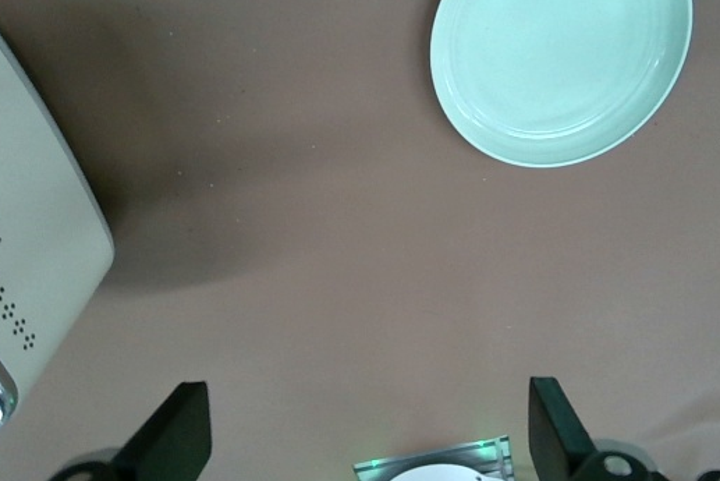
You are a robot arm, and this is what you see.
Query: Which side should I shove the pale green plate @ column 561, row 31 from, right or left, so it slides out of the frame across the closer side edge?
Result: left
Query: From the viewpoint of someone looking back toward the camera, is the pale green plate @ column 561, row 31 on their left or right?
Result: left
